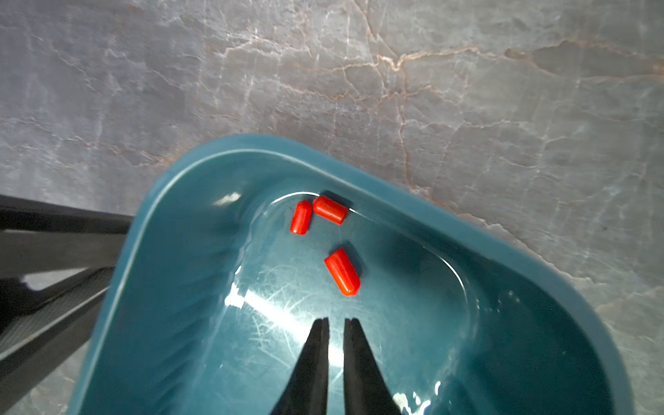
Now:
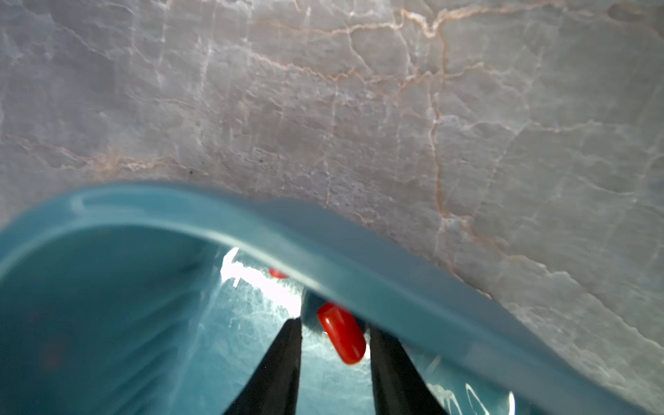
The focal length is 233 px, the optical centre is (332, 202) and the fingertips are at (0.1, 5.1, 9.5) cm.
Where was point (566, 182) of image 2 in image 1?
[492, 160]
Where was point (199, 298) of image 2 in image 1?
[237, 255]
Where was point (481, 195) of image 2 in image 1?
[436, 172]
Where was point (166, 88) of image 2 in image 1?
[220, 108]
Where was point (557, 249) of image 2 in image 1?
[491, 208]
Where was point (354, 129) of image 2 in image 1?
[348, 130]
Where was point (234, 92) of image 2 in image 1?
[267, 109]
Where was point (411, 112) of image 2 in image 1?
[386, 118]
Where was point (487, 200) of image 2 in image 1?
[440, 175]
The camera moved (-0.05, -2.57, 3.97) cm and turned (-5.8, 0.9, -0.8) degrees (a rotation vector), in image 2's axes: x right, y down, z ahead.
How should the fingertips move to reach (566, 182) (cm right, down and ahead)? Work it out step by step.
In image 1: (492, 160)
Lens distortion: small
Without the rotation = (492, 160) rotated by (5.8, -0.9, 0.8) degrees = (491, 138)
Disparity in x = 491 - 566 = -75 px
Pixels from centre = 491 - 332 = 159 px
Depth = (focal length · move right - pixels from centre · move ahead) / disparity = (233 · (-0.05) - 159 · 3.97) / (-75) = (-11.65 - 631.23) / (-75) = -642.88 / (-75) = 8.6 cm
Right of the camera = (x - centre x) · depth / focal length = (566 - 332) · 8.6 / 233 = 8.6 cm
Down from the camera = (y - centre y) · depth / focal length = (182 - 202) · 8.6 / 233 = -0.7 cm
Offset = (right, down, depth) - fingertips = (8.6, -0.7, 8.6) - (0.1, 5.1, 9.5) = (8.5, -5.8, -0.9) cm
Between the fingers? no
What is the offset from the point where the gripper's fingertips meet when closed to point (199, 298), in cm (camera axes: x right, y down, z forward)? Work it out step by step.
In image 1: (237, 255)
Lens distortion: small
Without the rotation = (237, 255) rotated by (5.8, -0.9, 0.8) degrees = (234, 230)
Disparity in y = 230 - 298 = -68 px
Pixels from centre = 230 - 202 = 28 px
Depth = (focal length · move down - pixels from centre · move ahead) / disparity = (233 · (-2.57) - 28 · 3.97) / (-68) = (-598.81 - 111.16) / (-68) = -709.97 / (-68) = 10.4 cm
Right of the camera ≈ -5.9 cm
Down from the camera ≈ 4.0 cm
Offset = (right, down, depth) - fingertips = (-5.9, 4.0, 10.4) - (0.1, 5.1, 9.5) = (-6.0, -1.1, 0.9) cm
Between the fingers? no
